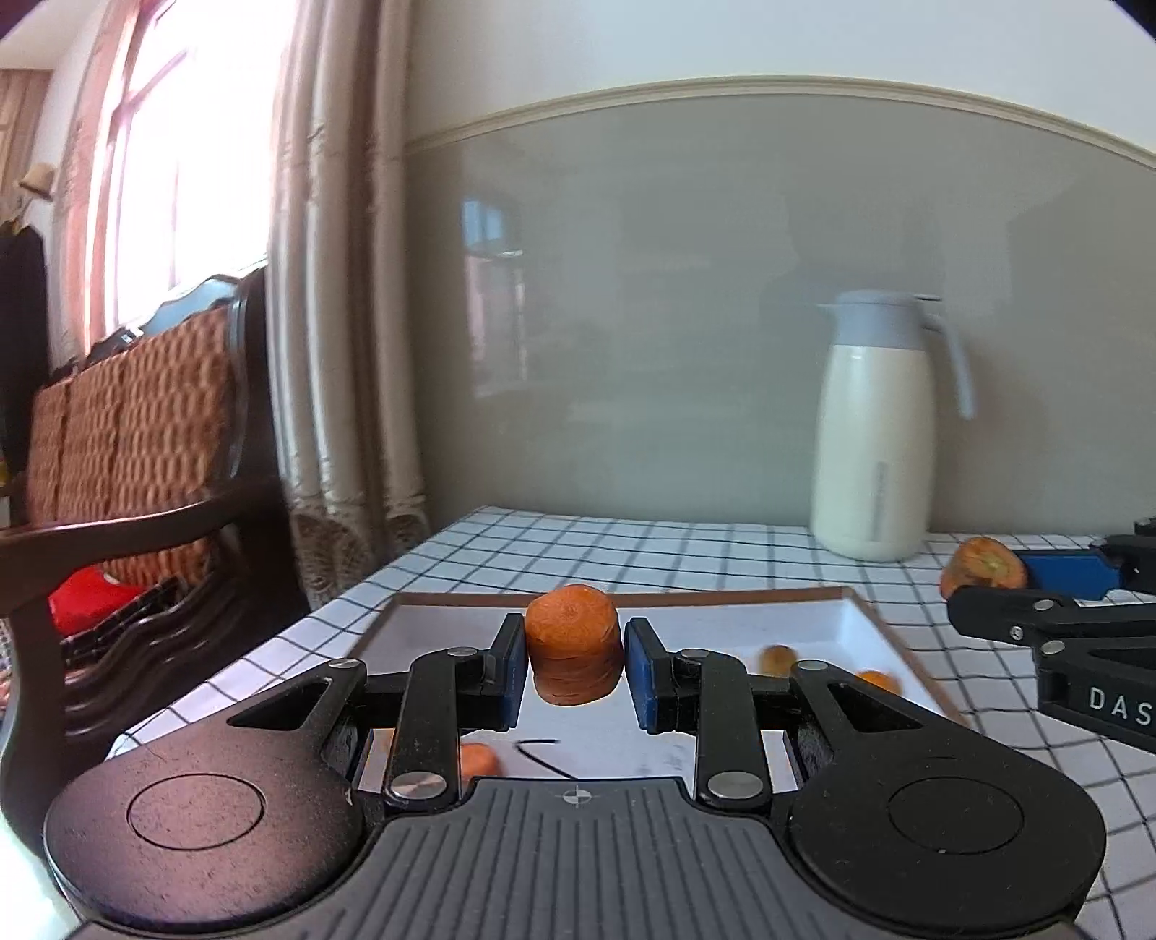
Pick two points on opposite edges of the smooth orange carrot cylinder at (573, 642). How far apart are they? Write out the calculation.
True size: about 3.3 cm
Edge pixels: (565, 586), (583, 704)
Size in the image = sqrt((583 - 565)^2 + (704 - 586)^2) = 119 px
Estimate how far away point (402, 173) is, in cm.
60.5
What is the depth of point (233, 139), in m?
0.876
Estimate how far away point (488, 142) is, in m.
0.623
